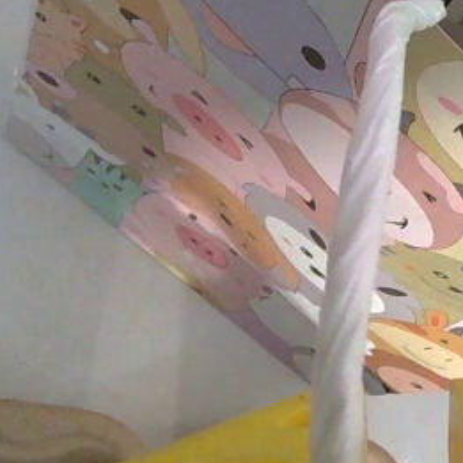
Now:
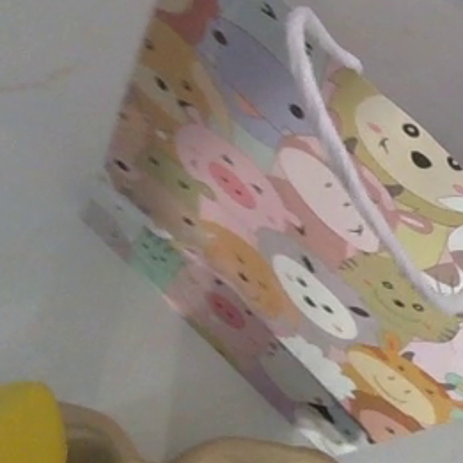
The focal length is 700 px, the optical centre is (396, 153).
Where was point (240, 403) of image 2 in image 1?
[224, 348]
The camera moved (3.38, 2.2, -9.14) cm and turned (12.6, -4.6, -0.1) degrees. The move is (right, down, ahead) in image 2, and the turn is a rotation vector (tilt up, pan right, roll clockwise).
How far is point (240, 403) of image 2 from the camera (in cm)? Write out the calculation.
In image 1: (224, 348)
Lens distortion: small
Without the rotation = (224, 348) rotated by (-12.6, 4.6, 0.1) degrees = (269, 522)
Shift in y = 522 - 403 = 119 px
Pixels from centre = 522 - 153 = 369 px
Depth = (focal length * move down - pixels from centre * move ahead) / shift = (700 * 2.2 - 369 * (-9.14)) / 119 = (1540 - (-3372.66)) / 119 = 4912.66 / 119 = 41.3 cm
